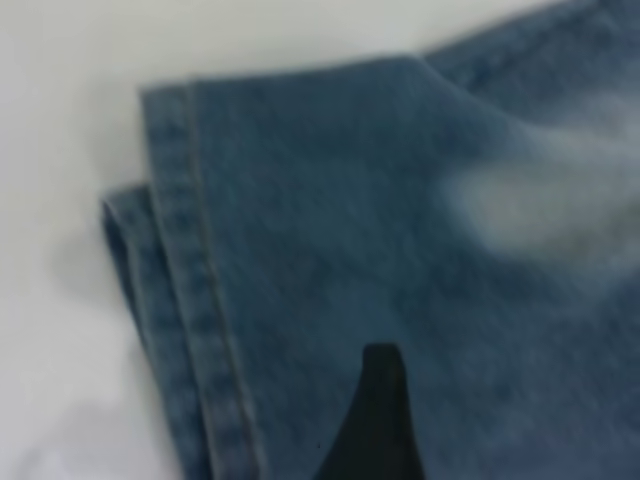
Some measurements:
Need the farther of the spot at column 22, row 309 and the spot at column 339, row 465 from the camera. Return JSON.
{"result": "spot at column 22, row 309"}
